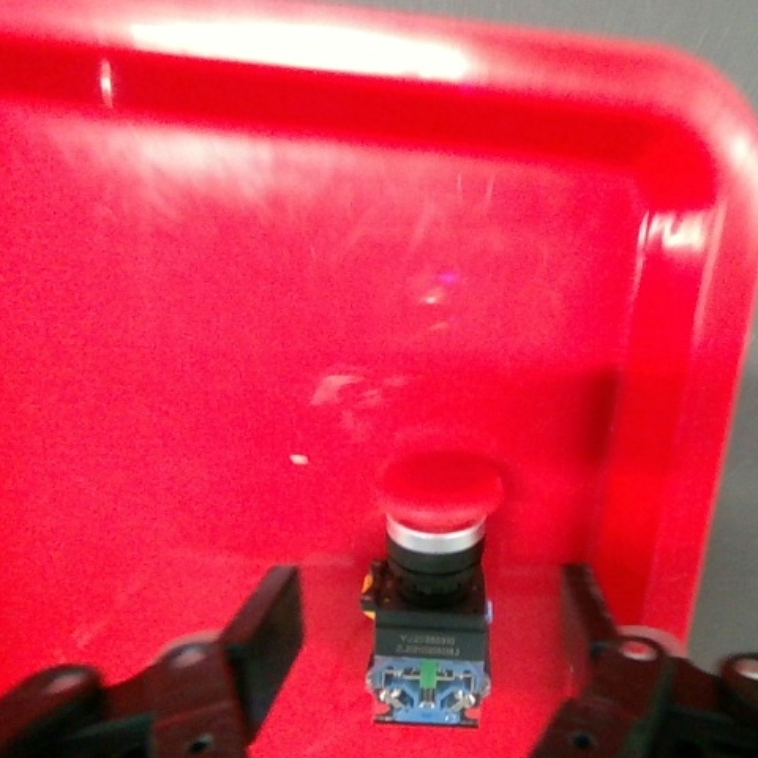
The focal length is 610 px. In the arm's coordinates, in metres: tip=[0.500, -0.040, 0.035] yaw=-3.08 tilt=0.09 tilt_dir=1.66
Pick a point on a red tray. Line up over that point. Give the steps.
Red tray: at (285, 245)
Where the gripper would land: (435, 592)
Offset right in the image ≈ -0.043 m
Offset up in the image ≈ 0.101 m
Image right, in the arm's axes = (cos(yaw), sin(yaw)) = (cos(-3.08), sin(-3.08)) = (-0.998, -0.062)
Image up, in the arm's axes = (-sin(yaw), cos(yaw)) = (0.062, -0.998)
Move = offset right × image right + offset up × image up = -0.043 × (-0.998, -0.062) + 0.101 × (0.062, -0.998) = (0.049, -0.098) m
Goal = tip + move = (0.500, -0.040) + (0.049, -0.098) = (0.549, -0.138) m
Length of the move = √(0.049² + (-0.098)²) = 0.110 m
Lined up already (within 0.02 m)? 0.110 ≥ 0.02, so no
